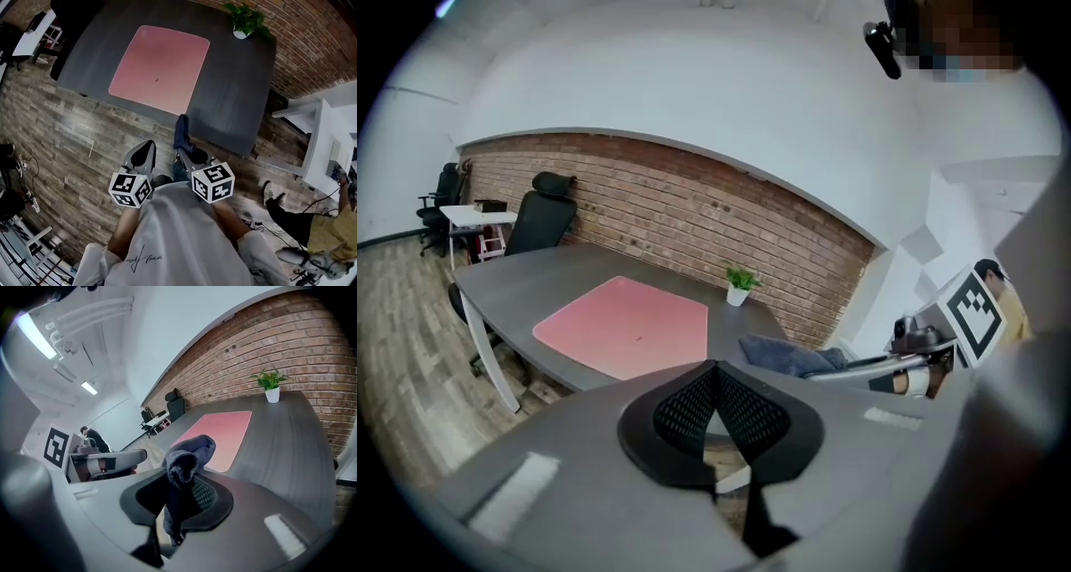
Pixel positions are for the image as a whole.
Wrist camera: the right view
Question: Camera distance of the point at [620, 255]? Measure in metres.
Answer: 0.903 metres.

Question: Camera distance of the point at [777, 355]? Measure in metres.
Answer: 0.151 metres.

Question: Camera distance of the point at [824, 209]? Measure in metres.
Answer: 0.837 metres.

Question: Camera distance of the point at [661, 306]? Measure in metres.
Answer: 0.567 metres.

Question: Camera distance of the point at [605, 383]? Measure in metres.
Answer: 0.246 metres.

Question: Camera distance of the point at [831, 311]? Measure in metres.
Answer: 1.073 metres.

